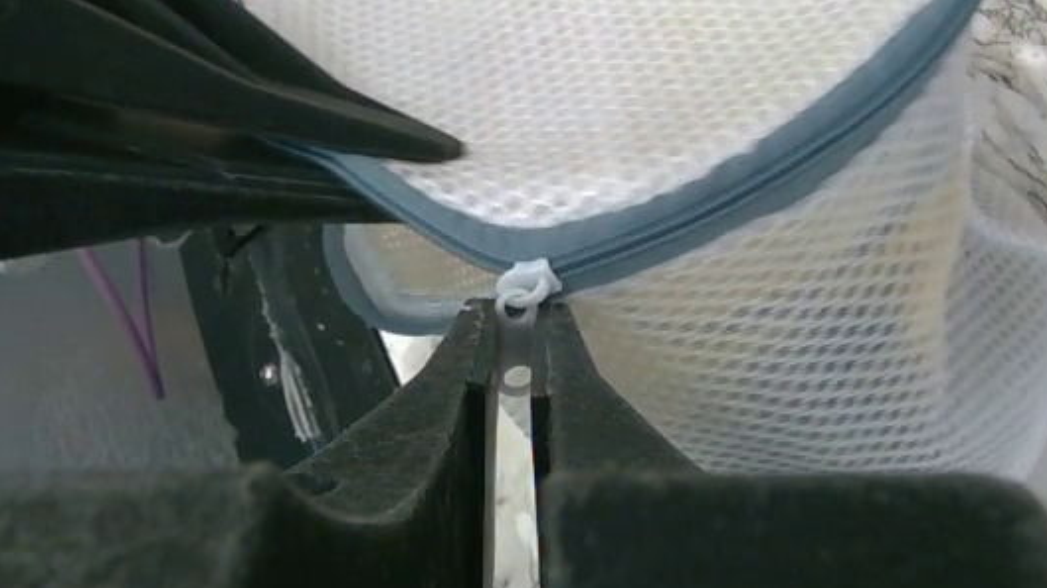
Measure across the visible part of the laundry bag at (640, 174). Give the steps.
Physical size ≈ 13.0 cm
Edges: (331, 259), (969, 85)
Apparent size = sqrt((969 - 331)^2 + (259 - 85)^2) = 661 px
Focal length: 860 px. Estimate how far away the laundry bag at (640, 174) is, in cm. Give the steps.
Depth = focal length * physical size / apparent size = 860 * 13.0 / 661 = 16.9 cm
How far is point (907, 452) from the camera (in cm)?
16.3
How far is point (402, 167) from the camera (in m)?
0.152
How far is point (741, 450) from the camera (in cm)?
15.6
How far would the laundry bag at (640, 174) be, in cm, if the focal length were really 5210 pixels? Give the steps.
Depth = focal length * physical size / apparent size = 5210 * 13.0 / 661 = 102.5 cm
